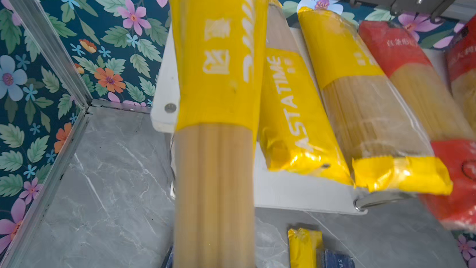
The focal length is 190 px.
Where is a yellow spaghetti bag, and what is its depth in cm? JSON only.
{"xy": [380, 133], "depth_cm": 18.3}
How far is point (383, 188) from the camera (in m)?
0.17
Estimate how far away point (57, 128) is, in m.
0.57
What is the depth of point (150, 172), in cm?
54.0
